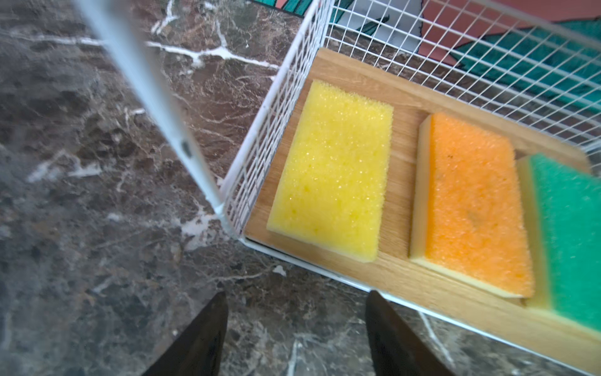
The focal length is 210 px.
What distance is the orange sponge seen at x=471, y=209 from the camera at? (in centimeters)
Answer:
15.0 centimeters
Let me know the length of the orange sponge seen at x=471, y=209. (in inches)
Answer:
4.8 inches
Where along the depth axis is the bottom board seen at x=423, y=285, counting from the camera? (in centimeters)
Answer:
14.3 centimeters
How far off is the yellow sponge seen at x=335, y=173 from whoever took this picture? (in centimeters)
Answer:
14.6 centimeters
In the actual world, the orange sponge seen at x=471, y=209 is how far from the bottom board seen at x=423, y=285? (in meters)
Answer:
0.062 meters
